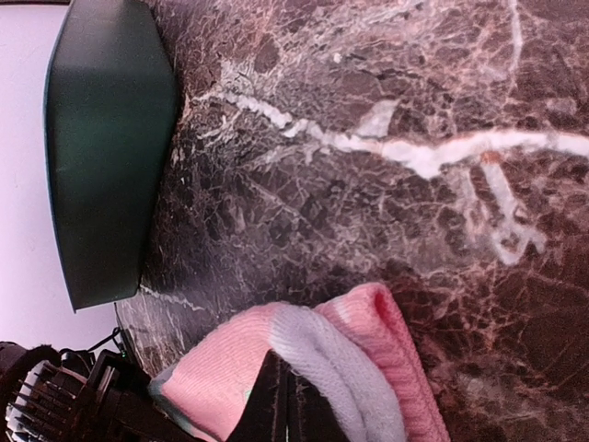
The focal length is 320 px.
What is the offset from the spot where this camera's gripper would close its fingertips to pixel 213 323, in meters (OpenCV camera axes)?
(-0.041, 0.005, 0.073)

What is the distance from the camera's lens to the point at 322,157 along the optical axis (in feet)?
0.30

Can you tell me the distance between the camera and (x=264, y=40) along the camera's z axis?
4.26 inches

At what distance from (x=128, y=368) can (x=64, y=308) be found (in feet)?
1.98

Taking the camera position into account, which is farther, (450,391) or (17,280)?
(17,280)

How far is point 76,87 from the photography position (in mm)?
134

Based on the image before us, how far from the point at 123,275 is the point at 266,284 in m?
0.24

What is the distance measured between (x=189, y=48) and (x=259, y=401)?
0.19 m

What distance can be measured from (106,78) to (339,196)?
149 mm

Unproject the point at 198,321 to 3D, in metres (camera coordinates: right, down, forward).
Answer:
(-0.055, 0.063, 0.186)

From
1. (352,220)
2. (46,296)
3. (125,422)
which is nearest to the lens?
(352,220)

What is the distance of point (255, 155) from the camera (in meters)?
0.12

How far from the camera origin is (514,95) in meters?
0.05

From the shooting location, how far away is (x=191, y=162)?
172 millimetres

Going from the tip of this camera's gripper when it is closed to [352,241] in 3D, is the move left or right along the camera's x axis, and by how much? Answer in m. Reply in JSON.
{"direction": "right", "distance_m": 0.018}

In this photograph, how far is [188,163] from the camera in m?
0.18

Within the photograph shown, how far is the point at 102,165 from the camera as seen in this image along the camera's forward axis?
17.6 cm

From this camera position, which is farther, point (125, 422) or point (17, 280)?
point (17, 280)

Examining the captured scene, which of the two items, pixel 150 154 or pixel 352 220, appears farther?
pixel 150 154

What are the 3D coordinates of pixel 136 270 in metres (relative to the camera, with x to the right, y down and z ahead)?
(-0.156, 0.052, 0.301)

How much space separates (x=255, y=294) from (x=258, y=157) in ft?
0.18

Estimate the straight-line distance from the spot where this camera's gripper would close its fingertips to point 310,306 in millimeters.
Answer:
26

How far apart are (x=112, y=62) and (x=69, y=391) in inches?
6.83

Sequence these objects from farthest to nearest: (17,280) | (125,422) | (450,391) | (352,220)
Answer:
(17,280)
(125,422)
(352,220)
(450,391)

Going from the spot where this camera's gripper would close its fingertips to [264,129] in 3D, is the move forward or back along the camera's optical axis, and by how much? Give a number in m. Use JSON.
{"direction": "forward", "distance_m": 0.019}

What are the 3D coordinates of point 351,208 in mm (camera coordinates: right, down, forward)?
(17, -3, 83)

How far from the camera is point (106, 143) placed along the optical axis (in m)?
0.17
